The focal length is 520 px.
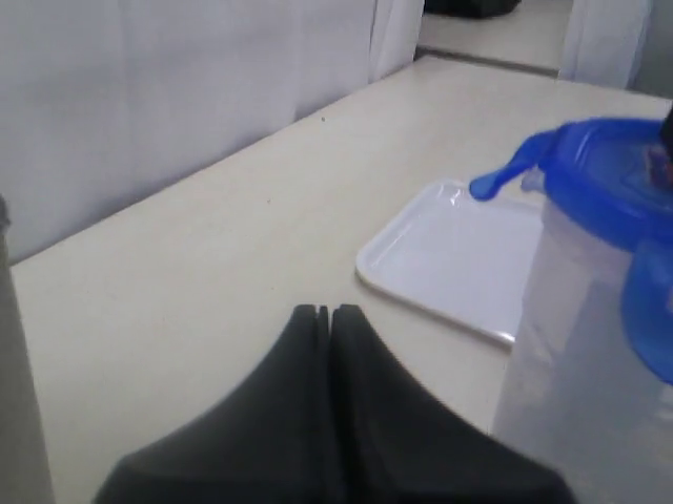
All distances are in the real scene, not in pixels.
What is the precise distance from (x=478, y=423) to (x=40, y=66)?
14.40 inches

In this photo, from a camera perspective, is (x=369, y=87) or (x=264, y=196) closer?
(x=264, y=196)

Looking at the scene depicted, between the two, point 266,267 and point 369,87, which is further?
point 369,87

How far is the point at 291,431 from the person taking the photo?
2.56 inches

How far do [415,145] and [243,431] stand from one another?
57.3 centimetres

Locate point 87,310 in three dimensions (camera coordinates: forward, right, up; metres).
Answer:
(0.338, -0.160, -0.053)

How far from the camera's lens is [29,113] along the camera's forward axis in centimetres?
36.6

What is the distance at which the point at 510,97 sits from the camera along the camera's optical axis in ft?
2.65

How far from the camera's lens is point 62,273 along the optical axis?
0.37 metres

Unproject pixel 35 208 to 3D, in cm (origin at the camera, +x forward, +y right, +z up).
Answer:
(39.0, -22.3, 1.5)

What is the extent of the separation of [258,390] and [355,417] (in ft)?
0.05

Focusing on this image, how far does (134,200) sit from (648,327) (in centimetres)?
44.2

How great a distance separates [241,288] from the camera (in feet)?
1.20

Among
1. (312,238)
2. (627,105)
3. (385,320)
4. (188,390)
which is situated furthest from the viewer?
(627,105)

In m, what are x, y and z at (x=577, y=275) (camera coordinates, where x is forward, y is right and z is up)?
(0.129, 0.060, -0.012)

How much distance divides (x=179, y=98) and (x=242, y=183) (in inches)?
3.79

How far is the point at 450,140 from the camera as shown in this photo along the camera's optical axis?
63.7 cm

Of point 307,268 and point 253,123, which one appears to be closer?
point 307,268

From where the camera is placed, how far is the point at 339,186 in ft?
1.68

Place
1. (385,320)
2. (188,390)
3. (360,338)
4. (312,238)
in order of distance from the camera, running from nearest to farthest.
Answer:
(360,338) → (188,390) → (385,320) → (312,238)

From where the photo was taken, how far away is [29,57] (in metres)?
0.35

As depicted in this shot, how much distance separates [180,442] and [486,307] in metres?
0.33

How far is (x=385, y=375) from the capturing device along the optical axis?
8.4 cm
